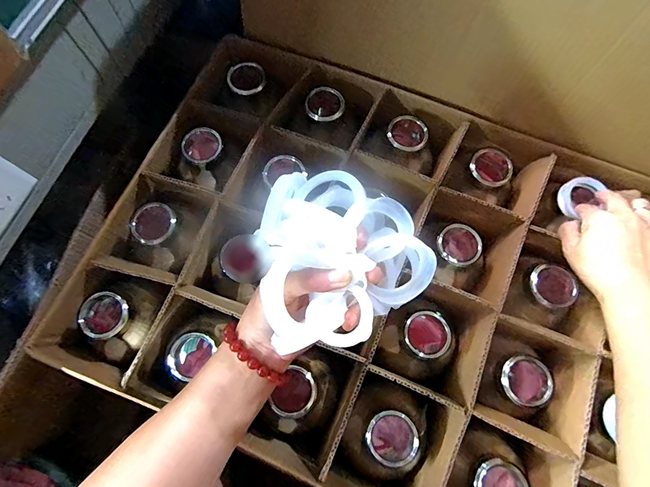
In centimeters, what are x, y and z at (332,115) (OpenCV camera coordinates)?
(0.9, -16.5, 49.2)

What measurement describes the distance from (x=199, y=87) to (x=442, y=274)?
38.6 cm

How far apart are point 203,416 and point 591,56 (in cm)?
50.0

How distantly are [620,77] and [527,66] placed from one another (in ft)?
0.284

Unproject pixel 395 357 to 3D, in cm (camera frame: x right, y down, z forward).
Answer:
(8.5, 13.9, 46.7)

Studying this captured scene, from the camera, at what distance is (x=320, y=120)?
19.39 inches

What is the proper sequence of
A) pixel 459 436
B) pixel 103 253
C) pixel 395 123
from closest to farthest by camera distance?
pixel 459 436 < pixel 103 253 < pixel 395 123

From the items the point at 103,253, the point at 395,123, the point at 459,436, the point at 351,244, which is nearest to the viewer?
the point at 351,244

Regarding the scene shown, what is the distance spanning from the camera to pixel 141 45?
507mm

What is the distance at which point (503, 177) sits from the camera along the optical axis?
1.576 feet

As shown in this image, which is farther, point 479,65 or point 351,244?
point 479,65

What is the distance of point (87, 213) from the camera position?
52.8 centimetres

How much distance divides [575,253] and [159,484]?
1.432ft

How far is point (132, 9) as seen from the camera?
1.562ft

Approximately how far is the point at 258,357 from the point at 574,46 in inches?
16.95

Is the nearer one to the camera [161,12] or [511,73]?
[511,73]

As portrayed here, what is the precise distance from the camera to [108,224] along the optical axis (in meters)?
0.424

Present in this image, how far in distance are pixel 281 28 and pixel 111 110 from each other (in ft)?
0.830

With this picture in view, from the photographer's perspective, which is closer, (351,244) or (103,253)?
(351,244)

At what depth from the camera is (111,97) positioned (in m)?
0.493

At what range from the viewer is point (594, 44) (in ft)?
1.272

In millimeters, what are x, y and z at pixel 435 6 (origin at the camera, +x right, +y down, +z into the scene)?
(116, -251, 409)

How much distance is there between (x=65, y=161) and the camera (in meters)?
0.469
